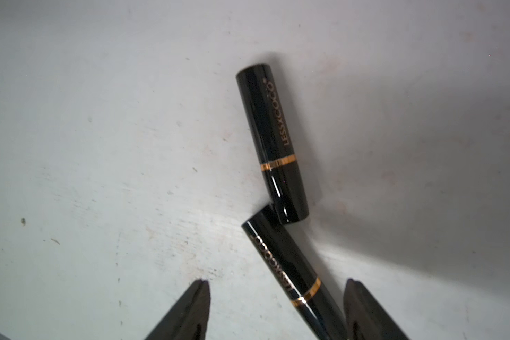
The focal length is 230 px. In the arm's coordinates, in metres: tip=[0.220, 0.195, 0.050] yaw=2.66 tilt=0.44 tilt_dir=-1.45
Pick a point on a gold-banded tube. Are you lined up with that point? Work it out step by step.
Gold-banded tube: at (301, 301)
Going straight down, the gripper lands at: (289, 254)
Error right in the image ≈ 0.008 m
Error up in the image ≈ -0.023 m
Image right, in the arm's axes = (cos(yaw), sin(yaw)) = (cos(2.66), sin(2.66)) = (-0.886, 0.463)
Image up, in the arm's axes = (-sin(yaw), cos(yaw)) = (-0.463, -0.886)
Move = error right × image right + error up × image up = 0.008 × (-0.886, 0.463) + (-0.023) × (-0.463, -0.886) = (0.004, 0.024) m
New position = tip + move = (0.220, 0.195) + (0.004, 0.024) = (0.224, 0.219) m
Distance to move = √(0.004² + 0.024²) = 0.024 m
Lined up (within 0.02 m)? 0.024 ≥ 0.02, so no
